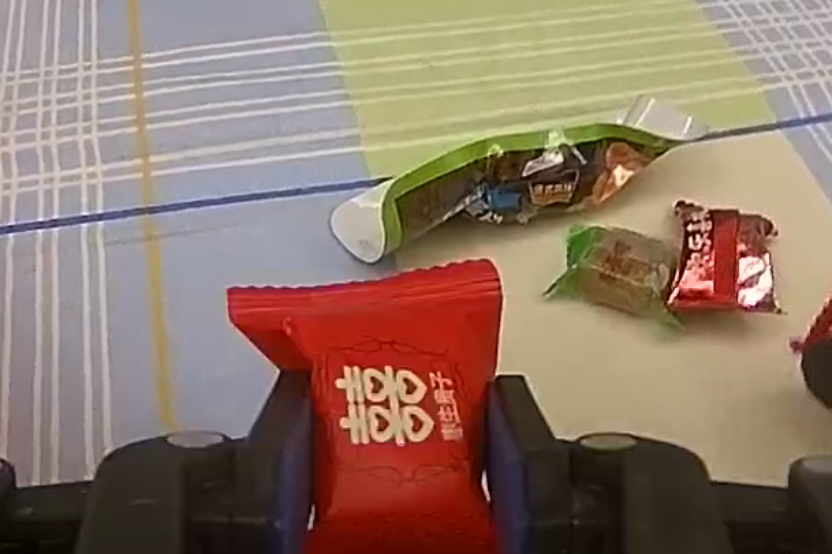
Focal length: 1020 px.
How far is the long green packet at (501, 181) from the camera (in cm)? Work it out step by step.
True span ≈ 11.7 cm
Edge pixels: (331, 226), (695, 131)
Apparent span = √((695 − 331)² + (226 − 131)²) = 376 px
Depth = focal length × true span / apparent span = 1020 × 11.7 / 376 = 31.7 cm
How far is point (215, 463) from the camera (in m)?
0.10
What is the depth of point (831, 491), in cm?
8.7
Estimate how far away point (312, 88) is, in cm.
35.8
